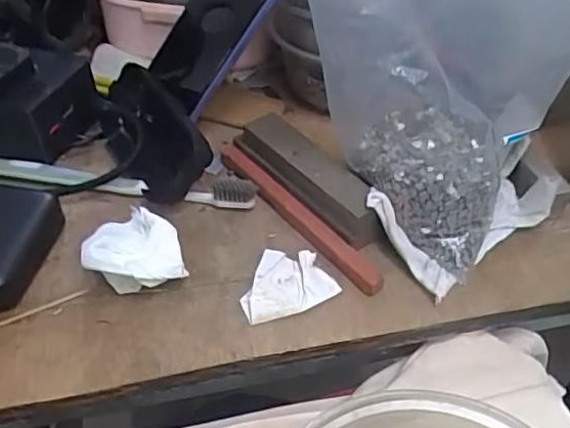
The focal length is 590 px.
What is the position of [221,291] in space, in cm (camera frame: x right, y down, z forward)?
(-3.6, 4.4, 33.7)

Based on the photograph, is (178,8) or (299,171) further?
(178,8)

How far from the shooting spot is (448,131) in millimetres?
409

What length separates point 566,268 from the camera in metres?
0.35

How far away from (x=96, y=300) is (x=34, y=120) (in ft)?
0.43

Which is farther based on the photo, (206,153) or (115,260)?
(206,153)

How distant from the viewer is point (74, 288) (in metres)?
0.34

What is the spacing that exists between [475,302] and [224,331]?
0.14m

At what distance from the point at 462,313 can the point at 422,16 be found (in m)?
0.20

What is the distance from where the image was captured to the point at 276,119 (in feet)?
1.35

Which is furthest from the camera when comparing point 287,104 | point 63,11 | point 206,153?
point 63,11

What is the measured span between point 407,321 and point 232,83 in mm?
265

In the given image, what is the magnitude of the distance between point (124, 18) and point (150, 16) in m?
0.03

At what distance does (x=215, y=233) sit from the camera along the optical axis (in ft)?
1.22

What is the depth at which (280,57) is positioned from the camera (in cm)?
47.5

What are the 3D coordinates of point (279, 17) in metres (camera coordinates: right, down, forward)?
(-0.003, -0.136, 0.415)

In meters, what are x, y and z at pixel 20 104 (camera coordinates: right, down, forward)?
(-0.163, -0.067, 0.375)

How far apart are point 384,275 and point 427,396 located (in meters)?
0.10

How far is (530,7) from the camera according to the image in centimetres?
45.5

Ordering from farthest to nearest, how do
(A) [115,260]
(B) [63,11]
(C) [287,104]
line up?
(B) [63,11] > (C) [287,104] > (A) [115,260]

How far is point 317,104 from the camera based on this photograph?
460 millimetres

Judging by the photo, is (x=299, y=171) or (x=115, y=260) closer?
(x=115, y=260)

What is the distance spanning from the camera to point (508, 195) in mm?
382
